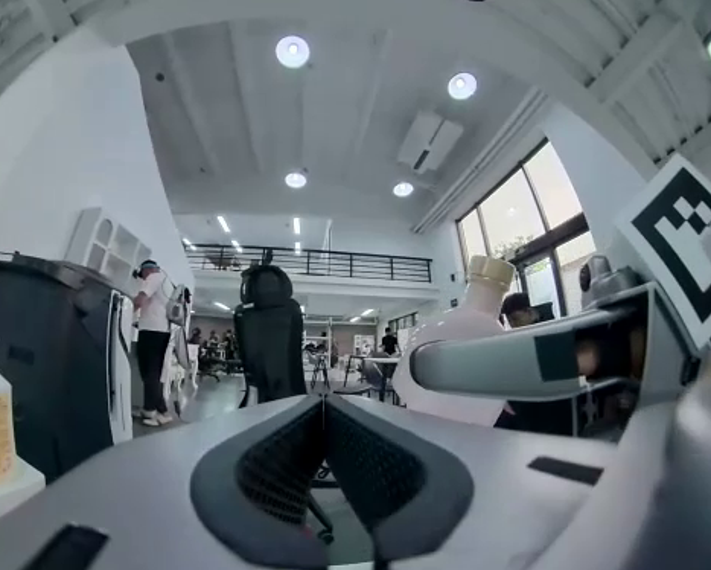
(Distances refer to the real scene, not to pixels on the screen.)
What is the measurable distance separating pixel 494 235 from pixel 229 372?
6853mm

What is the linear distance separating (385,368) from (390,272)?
4.426 metres

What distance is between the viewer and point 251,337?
93.3 cm

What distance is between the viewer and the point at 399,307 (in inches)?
267.89

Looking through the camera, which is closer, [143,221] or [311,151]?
[143,221]

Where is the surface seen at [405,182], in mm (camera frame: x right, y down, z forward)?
(1358, -2678, 5763)

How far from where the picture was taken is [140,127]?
1.659 meters

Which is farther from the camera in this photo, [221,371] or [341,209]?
[341,209]

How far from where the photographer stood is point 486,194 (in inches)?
204.05

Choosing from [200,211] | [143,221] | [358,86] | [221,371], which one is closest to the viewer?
[143,221]

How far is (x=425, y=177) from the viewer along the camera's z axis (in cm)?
580.6

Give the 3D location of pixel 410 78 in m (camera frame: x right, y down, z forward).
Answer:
(1.178, -3.925, 3.544)

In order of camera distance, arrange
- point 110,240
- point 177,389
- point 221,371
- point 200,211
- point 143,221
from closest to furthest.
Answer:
point 110,240 < point 143,221 < point 177,389 < point 221,371 < point 200,211

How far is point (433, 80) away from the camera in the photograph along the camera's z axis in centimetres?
350.5

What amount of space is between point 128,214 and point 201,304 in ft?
12.674

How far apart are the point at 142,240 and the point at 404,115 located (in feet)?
17.425

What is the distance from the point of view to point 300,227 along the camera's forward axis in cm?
639.9

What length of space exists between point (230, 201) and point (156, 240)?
3.633 metres

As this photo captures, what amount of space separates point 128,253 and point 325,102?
4.649m

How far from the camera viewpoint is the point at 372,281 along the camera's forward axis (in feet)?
20.319

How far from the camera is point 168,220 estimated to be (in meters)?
2.632

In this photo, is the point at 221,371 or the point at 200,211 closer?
the point at 221,371

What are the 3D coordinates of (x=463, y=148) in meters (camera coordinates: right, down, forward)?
(2.631, -3.184, 4.848)
